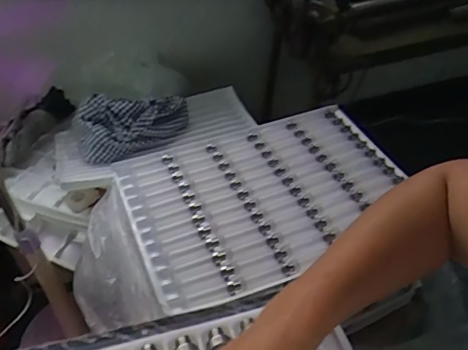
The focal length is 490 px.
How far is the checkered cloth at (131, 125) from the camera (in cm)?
108.3
